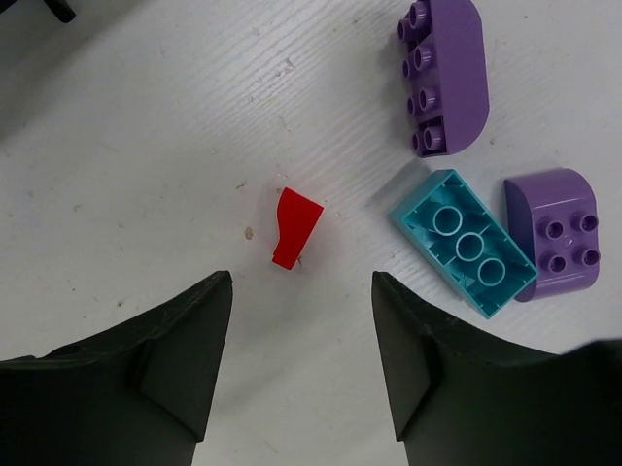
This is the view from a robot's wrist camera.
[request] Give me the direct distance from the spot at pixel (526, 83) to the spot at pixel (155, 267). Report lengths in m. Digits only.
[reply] 0.196
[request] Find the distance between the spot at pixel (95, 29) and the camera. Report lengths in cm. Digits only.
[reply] 16.1
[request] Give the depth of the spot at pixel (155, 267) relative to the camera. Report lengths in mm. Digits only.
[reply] 180
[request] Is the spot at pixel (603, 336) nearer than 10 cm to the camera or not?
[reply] No.
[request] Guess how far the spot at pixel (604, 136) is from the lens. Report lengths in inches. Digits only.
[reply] 7.3
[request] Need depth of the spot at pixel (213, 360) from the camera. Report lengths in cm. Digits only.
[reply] 12.9
